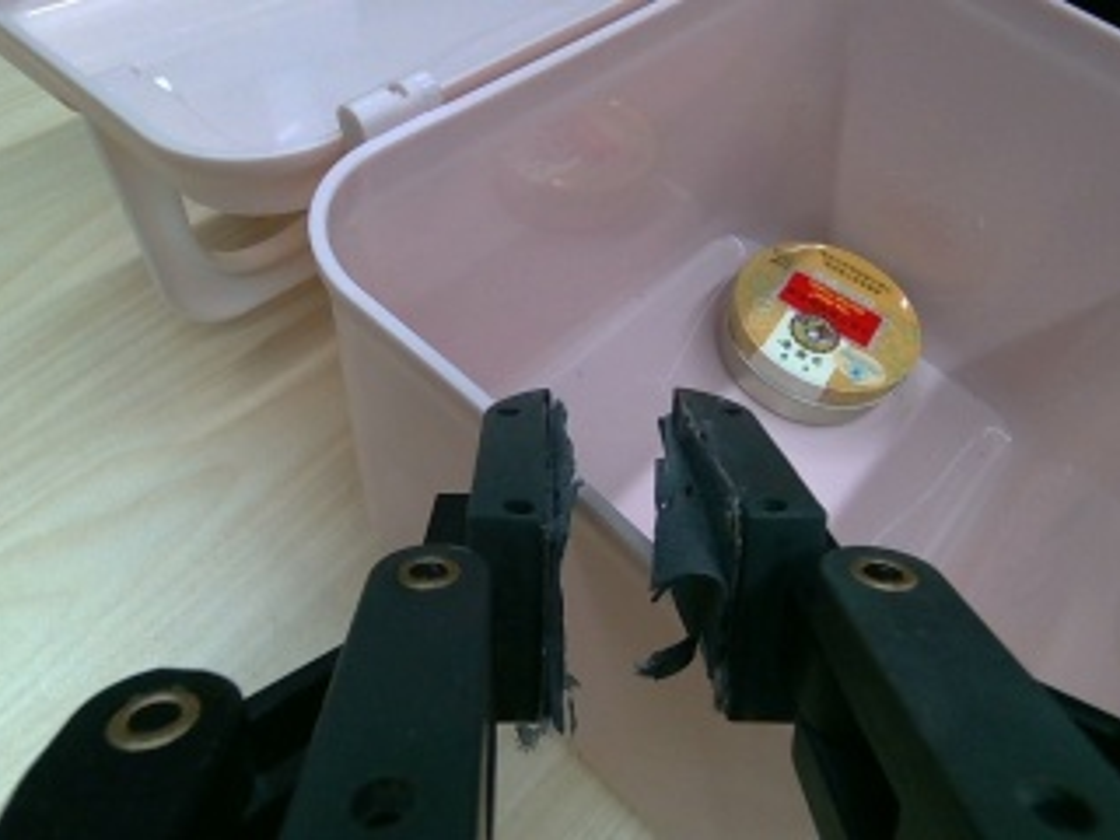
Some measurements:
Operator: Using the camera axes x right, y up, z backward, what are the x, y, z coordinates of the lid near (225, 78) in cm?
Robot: (-8.5, 9.1, -20.1)
